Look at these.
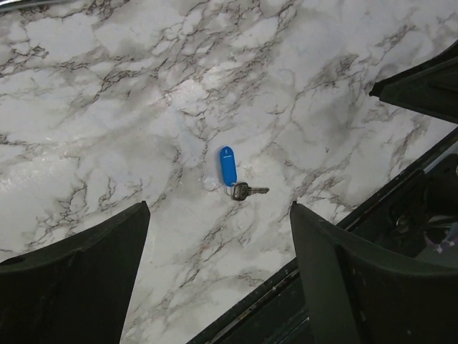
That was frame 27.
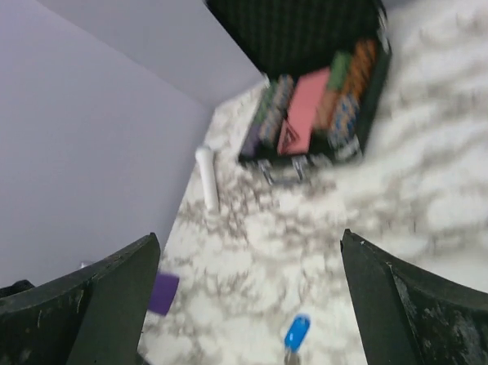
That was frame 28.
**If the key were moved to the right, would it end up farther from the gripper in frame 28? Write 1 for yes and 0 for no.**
1

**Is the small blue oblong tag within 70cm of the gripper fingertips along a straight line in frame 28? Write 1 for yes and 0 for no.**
1

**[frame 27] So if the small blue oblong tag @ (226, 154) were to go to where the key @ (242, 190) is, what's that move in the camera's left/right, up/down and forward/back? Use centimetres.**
right by 2.0cm / down by 4.4cm / forward by 1.8cm

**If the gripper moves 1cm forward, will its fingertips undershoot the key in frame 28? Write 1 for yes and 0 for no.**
1

